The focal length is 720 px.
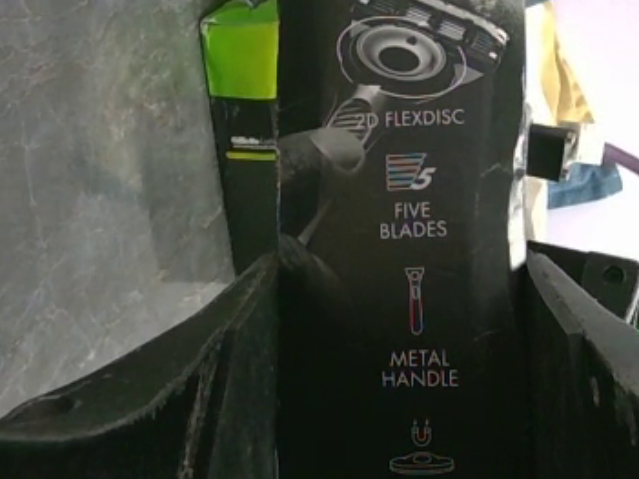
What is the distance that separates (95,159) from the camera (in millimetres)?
313

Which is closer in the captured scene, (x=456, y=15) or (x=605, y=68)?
(x=456, y=15)

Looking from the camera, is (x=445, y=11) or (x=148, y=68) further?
(x=148, y=68)

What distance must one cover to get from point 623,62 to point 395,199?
761mm

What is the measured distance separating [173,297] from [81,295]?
0.317 ft

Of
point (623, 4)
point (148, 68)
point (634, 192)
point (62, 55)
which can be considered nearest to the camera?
point (62, 55)

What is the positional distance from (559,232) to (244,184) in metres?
0.518

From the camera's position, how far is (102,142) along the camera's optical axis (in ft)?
1.040

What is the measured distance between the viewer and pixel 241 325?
4.11 inches

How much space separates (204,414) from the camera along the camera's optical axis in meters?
0.084

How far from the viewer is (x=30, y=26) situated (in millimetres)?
262

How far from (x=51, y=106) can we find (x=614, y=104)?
2.259ft

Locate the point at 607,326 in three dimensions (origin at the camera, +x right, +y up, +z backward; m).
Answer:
(0.040, -0.012, -0.097)

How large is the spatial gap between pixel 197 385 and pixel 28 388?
0.212 metres

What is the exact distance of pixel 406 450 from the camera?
12.3 cm

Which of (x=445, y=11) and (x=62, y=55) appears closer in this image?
(x=445, y=11)

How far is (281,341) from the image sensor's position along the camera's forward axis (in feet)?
0.416

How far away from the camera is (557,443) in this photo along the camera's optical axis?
0.327 ft

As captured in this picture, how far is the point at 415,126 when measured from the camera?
0.403 feet

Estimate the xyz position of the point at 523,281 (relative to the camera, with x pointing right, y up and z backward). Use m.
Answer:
(0.037, -0.008, -0.126)

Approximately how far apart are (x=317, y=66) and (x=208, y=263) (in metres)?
0.336

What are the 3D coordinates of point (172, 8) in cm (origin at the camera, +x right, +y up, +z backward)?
(-7.7, 12.3, -38.1)

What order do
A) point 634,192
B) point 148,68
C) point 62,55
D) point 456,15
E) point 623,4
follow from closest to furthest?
point 456,15
point 62,55
point 148,68
point 623,4
point 634,192
